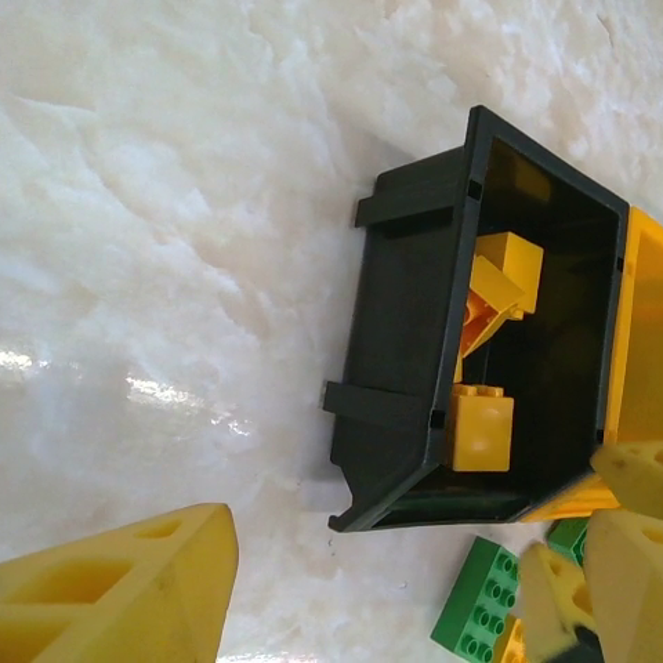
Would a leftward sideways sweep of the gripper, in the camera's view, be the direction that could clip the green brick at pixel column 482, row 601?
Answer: No
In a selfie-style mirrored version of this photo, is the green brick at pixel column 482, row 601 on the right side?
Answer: No
